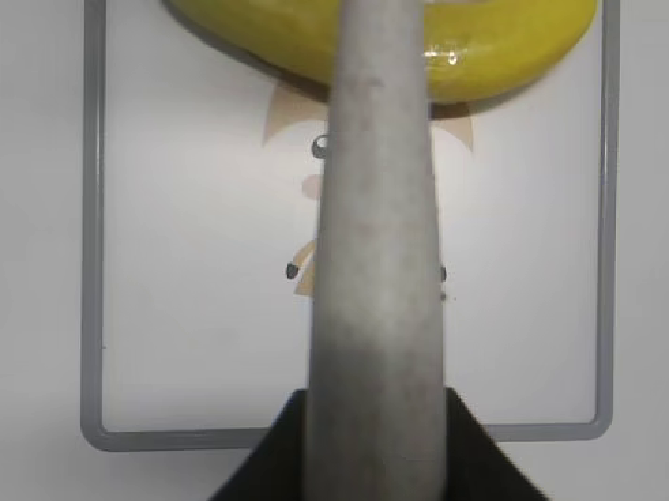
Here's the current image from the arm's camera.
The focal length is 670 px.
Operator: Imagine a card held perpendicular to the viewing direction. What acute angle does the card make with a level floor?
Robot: about 4 degrees
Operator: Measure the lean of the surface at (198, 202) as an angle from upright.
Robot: about 89 degrees
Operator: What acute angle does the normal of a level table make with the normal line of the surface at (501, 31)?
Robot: about 7 degrees
